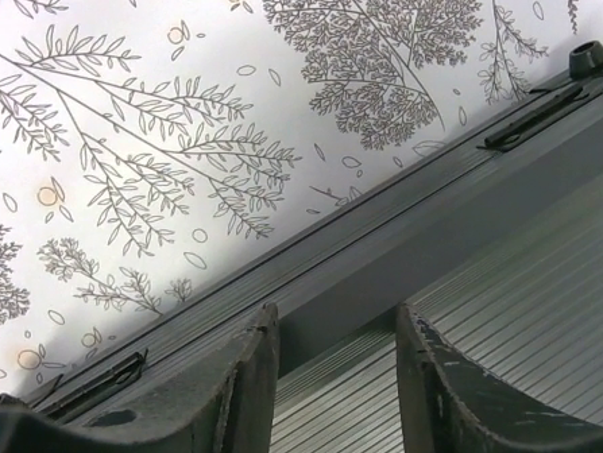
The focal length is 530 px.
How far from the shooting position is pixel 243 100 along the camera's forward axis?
0.228 m

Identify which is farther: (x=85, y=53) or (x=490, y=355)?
(x=85, y=53)

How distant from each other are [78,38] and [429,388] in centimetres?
19.4

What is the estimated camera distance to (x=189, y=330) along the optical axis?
198 mm

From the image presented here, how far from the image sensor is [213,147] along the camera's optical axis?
0.229 meters

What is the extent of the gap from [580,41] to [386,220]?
147mm

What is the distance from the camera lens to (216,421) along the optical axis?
0.250 ft

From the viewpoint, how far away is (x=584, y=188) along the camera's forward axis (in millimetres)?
152

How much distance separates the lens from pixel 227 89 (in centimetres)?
22.6

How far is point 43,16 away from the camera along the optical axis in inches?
8.34

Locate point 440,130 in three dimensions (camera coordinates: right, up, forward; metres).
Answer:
(0.064, 0.045, 0.242)

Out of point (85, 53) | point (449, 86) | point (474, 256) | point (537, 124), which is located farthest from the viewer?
point (449, 86)

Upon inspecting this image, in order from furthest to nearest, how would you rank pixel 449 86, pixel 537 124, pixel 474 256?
pixel 449 86, pixel 537 124, pixel 474 256

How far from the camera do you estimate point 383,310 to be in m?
0.148

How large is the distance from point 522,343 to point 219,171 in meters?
0.141

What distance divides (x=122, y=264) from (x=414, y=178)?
0.130m

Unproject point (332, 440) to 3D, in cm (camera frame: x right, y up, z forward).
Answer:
(0.9, -6.3, 15.3)

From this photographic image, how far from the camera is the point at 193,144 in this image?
22.8 cm

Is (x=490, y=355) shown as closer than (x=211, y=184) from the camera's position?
Yes

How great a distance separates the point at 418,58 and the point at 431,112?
0.024 meters

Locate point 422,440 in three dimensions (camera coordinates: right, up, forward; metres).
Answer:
(0.022, -0.039, 0.094)

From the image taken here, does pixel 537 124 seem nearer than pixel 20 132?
Yes

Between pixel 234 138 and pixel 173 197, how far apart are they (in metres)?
0.036
